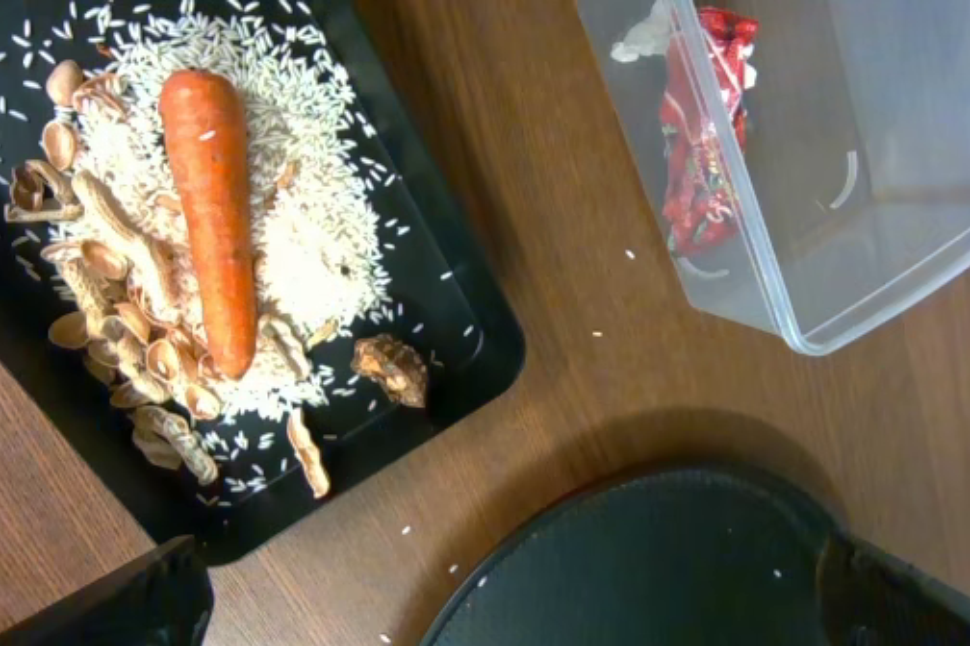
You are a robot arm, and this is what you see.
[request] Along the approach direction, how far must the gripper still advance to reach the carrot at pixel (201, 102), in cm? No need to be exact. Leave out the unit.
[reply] 20
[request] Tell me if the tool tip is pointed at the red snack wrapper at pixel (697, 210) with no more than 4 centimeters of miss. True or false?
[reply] False.
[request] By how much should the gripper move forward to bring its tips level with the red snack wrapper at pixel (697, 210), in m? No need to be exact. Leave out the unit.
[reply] 0.24
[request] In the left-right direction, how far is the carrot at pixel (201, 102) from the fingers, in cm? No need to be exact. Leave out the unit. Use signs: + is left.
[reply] 13
